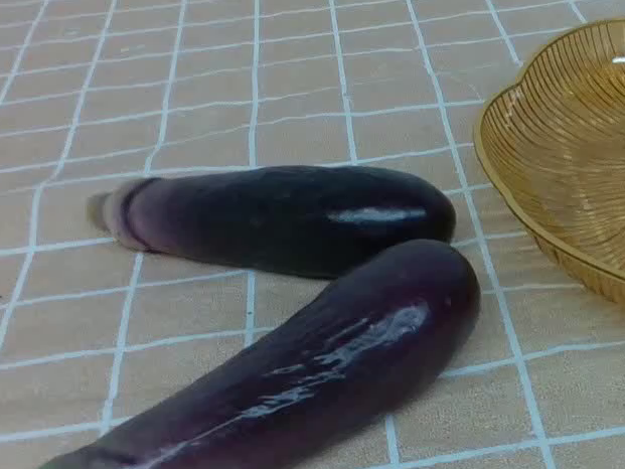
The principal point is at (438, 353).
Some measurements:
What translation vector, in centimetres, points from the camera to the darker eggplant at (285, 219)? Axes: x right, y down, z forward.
(-5.7, -5.0, 33.7)
